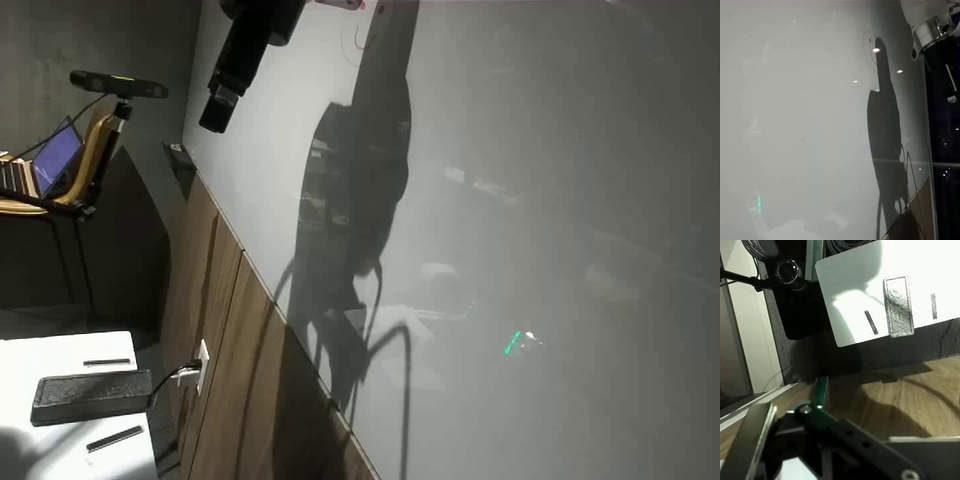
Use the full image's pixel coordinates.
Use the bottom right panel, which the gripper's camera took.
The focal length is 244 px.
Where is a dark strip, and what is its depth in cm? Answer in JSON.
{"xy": [871, 322], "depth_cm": 55.2}
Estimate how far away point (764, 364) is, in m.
1.554
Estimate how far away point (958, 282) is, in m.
0.497
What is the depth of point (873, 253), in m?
0.527
